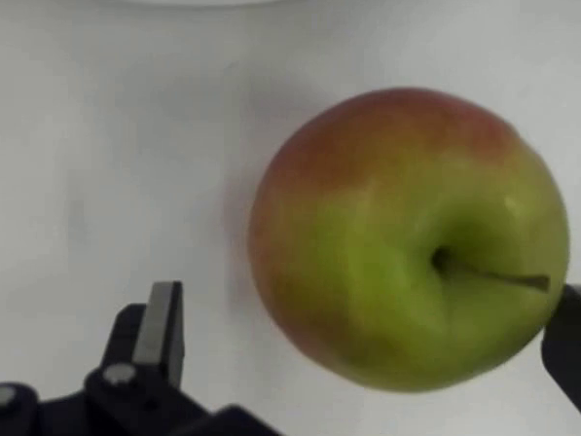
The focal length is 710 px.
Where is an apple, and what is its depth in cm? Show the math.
Location: (410, 220)
Opposite edges: (261, 297), (554, 180)
Apparent size = √((554 - 261)² + (297 - 180)²) = 315 px
True size ≈ 6.7 cm
Distance from the camera = focal length × true size / apparent size = 710 × 6.7 / 315 = 15.1 cm
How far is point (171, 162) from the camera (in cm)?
19.0
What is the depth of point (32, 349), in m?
0.194
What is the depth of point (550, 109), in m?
0.207
